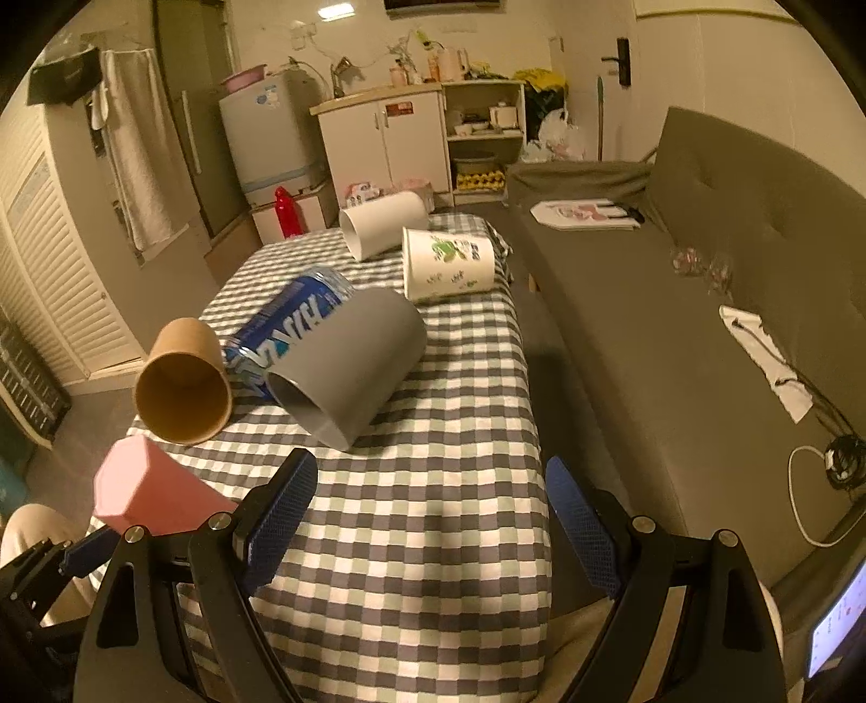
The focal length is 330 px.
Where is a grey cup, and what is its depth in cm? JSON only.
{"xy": [335, 379], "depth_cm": 18.0}
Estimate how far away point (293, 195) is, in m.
1.699
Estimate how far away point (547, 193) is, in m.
0.987
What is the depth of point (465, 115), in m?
1.659
